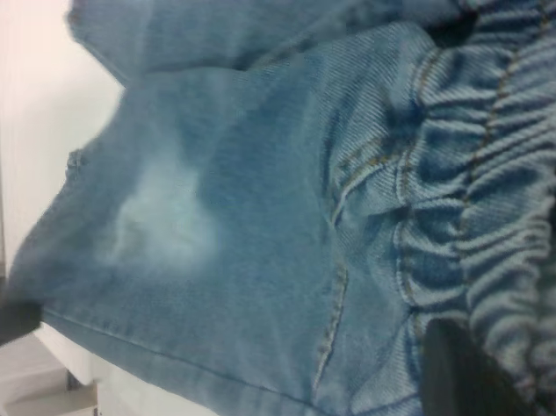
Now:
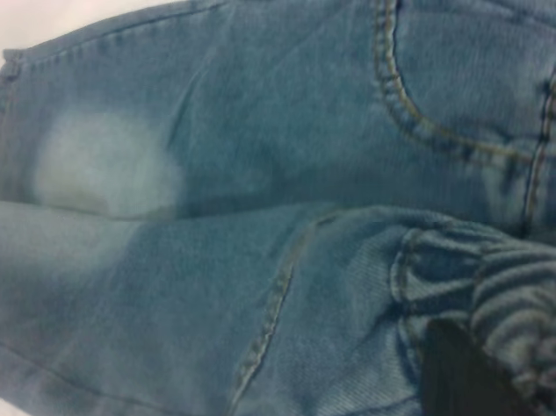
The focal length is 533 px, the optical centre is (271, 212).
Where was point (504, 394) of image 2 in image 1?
on the gripper
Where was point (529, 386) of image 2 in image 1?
on the gripper
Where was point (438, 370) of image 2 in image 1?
on the gripper
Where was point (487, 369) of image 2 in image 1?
on the gripper
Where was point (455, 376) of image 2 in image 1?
on the gripper
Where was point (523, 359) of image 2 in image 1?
on the gripper
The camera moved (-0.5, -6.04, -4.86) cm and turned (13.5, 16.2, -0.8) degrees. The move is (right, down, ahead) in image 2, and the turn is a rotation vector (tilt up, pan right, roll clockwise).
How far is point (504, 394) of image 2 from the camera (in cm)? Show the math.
Match in image 1: it moves with the camera, so can't triangulate
Depth ~ 11.6 cm
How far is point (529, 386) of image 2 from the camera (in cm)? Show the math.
Match in image 1: it moves with the camera, so can't triangulate
Depth ~ 10.6 cm
